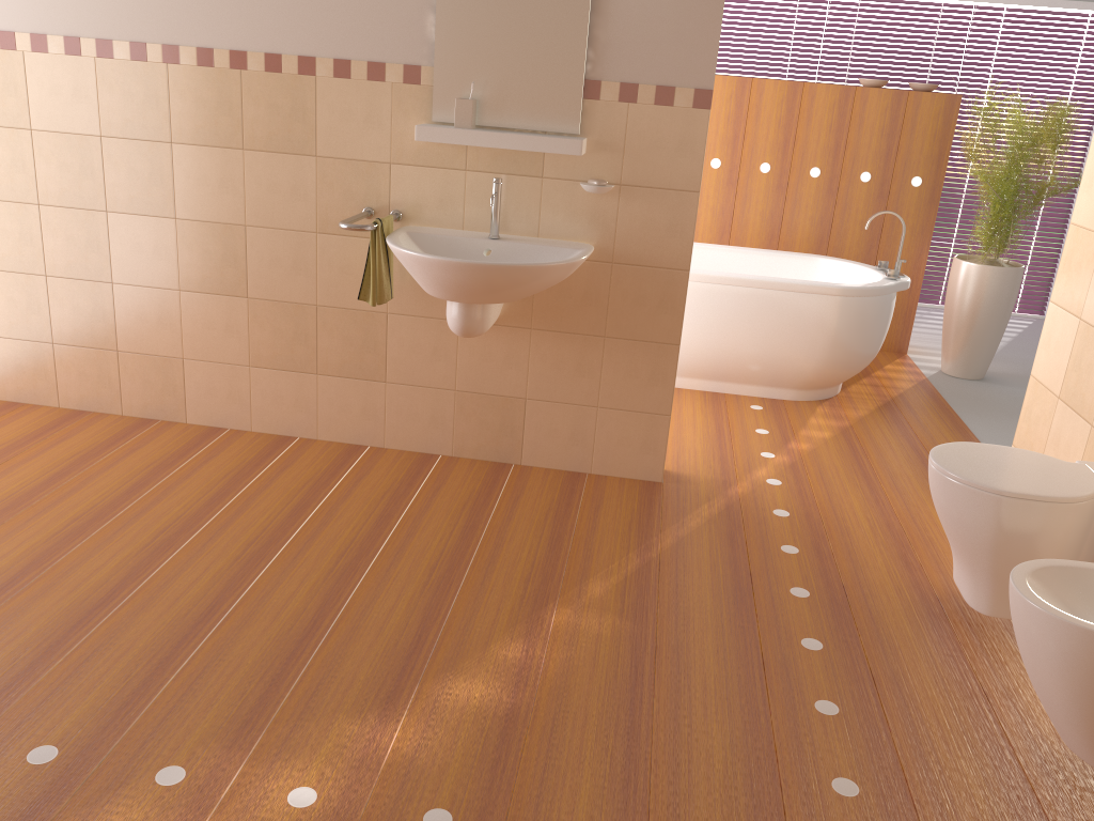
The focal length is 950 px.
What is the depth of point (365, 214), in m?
3.175
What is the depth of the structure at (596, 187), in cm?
318.1
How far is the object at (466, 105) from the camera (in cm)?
312.0
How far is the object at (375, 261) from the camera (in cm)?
322.9
